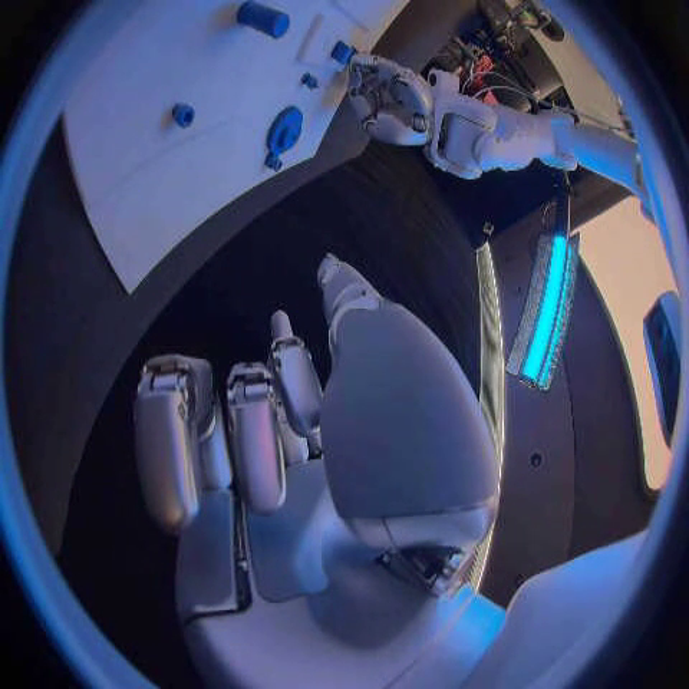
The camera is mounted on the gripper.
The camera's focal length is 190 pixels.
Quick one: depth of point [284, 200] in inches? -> 15.8
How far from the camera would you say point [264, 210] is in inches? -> 14.2
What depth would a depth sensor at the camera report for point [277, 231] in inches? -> 15.3
